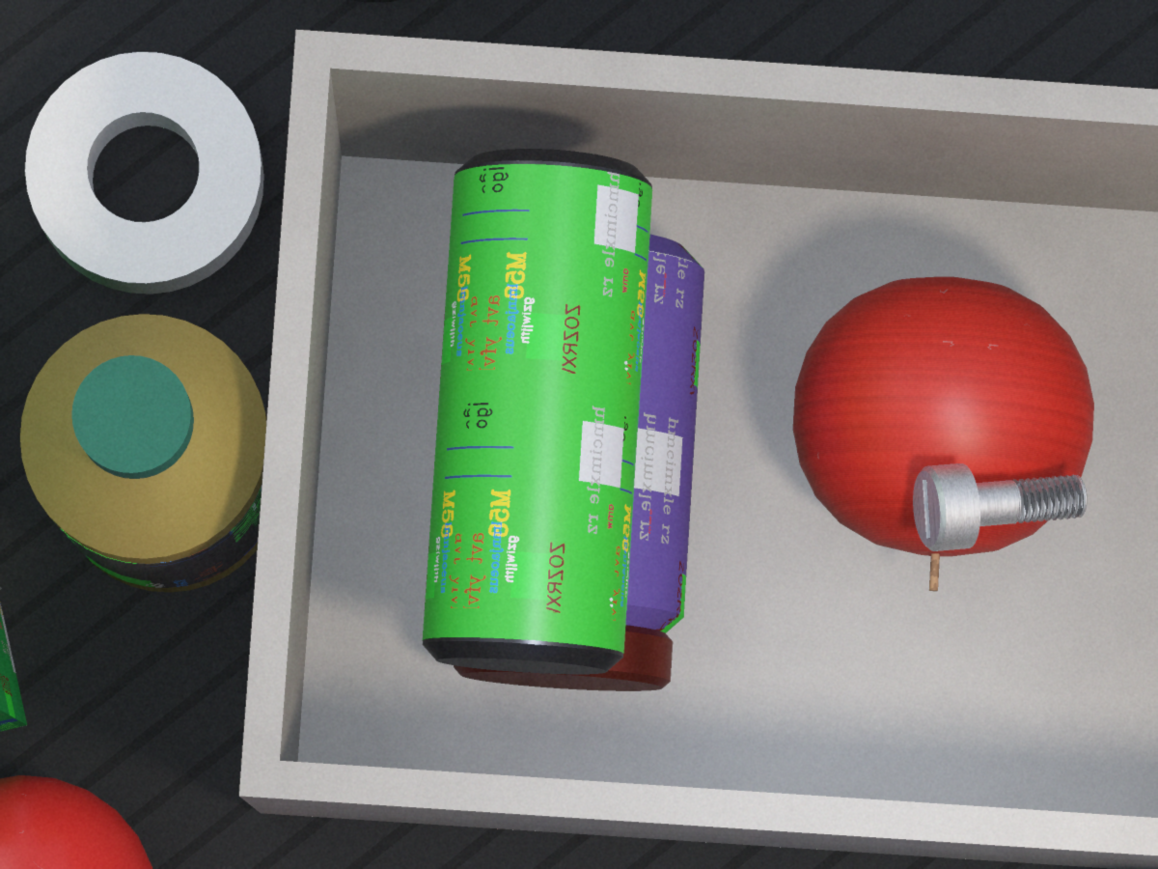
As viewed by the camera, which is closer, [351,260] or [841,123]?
[841,123]

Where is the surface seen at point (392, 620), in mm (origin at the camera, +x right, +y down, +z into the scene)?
(-53, 53, 1169)

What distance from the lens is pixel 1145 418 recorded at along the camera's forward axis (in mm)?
1183

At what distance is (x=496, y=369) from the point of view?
1.06m

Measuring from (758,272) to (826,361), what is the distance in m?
0.07

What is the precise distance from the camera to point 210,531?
1.07 meters

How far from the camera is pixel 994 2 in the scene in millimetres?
1201

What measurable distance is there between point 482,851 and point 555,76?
9.15 inches

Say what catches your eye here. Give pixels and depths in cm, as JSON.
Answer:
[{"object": "bolt", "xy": [977, 505], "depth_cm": 108.2}, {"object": "bottle", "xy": [149, 451], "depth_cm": 103.4}]

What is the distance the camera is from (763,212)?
46.75 inches

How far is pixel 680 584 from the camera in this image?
1129 mm

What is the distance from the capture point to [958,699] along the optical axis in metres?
1.17

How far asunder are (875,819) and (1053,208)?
0.23 meters

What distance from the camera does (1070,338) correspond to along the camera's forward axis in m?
1.13

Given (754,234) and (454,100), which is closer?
(454,100)

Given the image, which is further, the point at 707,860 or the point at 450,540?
the point at 707,860

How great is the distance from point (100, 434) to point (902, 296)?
0.23 m

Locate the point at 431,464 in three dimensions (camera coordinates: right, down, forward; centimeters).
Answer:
(-4.2, 0.9, 117.5)
